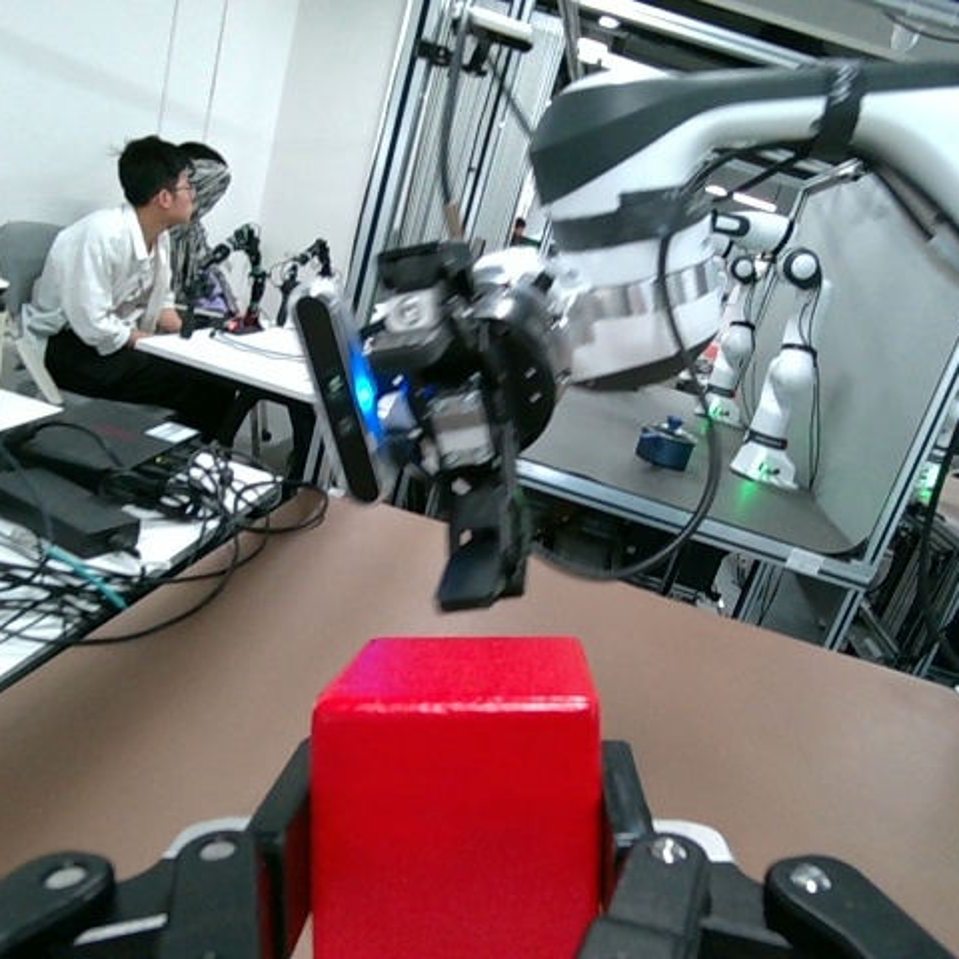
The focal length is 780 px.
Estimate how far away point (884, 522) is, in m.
2.109
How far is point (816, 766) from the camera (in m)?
0.932
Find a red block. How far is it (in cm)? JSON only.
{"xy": [454, 748], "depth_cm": 12.8}
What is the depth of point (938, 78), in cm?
39.1
